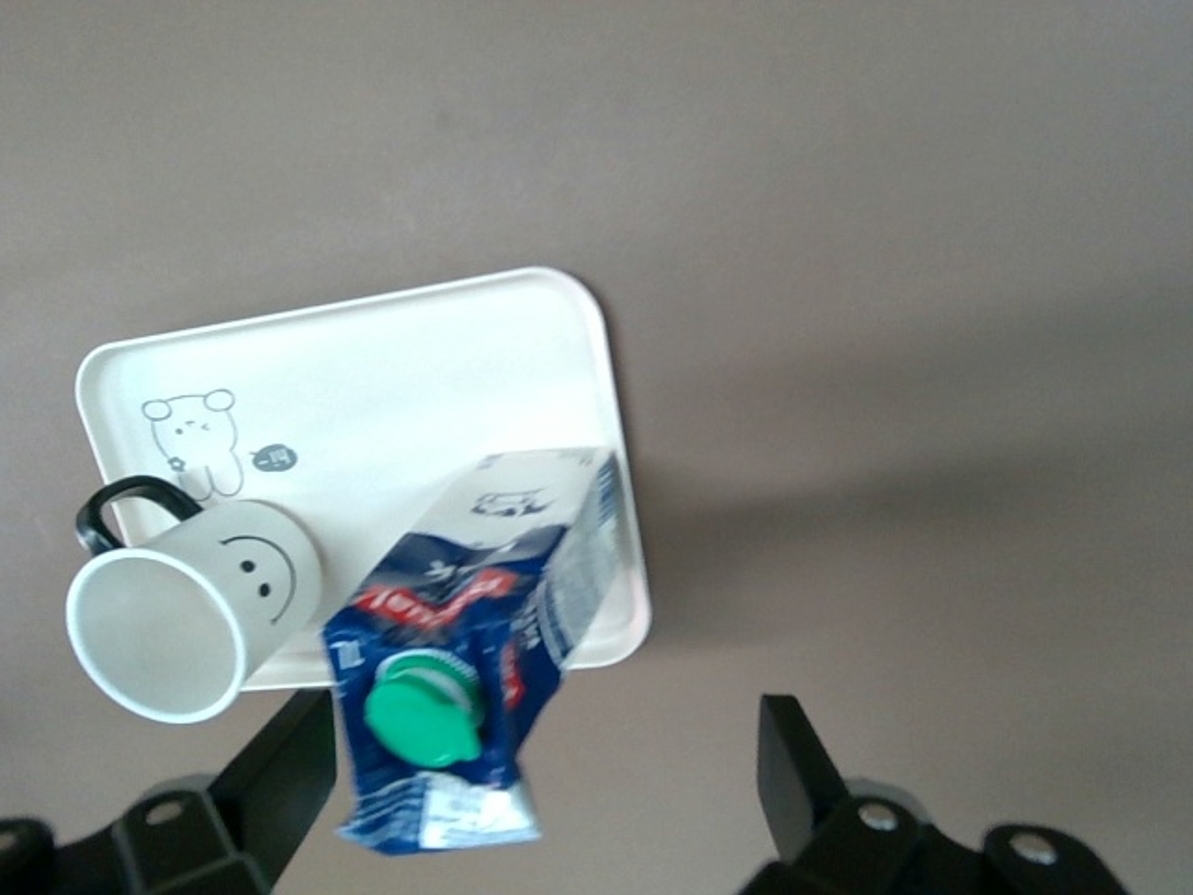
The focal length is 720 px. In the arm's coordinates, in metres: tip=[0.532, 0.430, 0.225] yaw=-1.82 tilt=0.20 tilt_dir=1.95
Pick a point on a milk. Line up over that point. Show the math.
Milk: pixel (466, 653)
Where the gripper would land: (645, 463)
Gap right in the picture ≈ -0.035 m
Gap up in the picture ≈ -0.011 m
Picture right, in the arm's axes = (cos(yaw), sin(yaw)) = (cos(-1.82), sin(-1.82)) = (-0.247, -0.969)
Picture up, in the arm's axes = (-sin(yaw), cos(yaw)) = (0.969, -0.247)
Move = gap right * picture right + gap up * picture up = -0.035 * (-0.247, -0.969) + (-0.011) * (0.969, -0.247) = (-0.002, 0.037) m
Target = tip + move = (0.532, 0.430) + (-0.002, 0.037) = (0.530, 0.467) m
Length of the move = sqrt((-0.002)^2 + 0.037^2) = 0.037 m
Already lined up (within 0.02 m)? 0.037 >= 0.02, so no
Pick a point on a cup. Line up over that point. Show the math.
Cup: pixel (189, 616)
Where the gripper would land: (645, 463)
Gap right in the picture ≈ -0.258 m
Gap up in the picture ≈ -0.089 m
Picture right, in the arm's axes = (cos(yaw), sin(yaw)) = (cos(-1.82), sin(-1.82)) = (-0.247, -0.969)
Picture up, in the arm's axes = (-sin(yaw), cos(yaw)) = (0.969, -0.247)
Move = gap right * picture right + gap up * picture up = -0.258 * (-0.247, -0.969) + (-0.089) * (0.969, -0.247) = (-0.023, 0.272) m
Target = tip + move = (0.532, 0.430) + (-0.023, 0.272) = (0.509, 0.702) m
Length of the move = sqrt((-0.023)^2 + 0.272^2) = 0.273 m
Already lined up (within 0.02 m)? 0.273 >= 0.02, so no
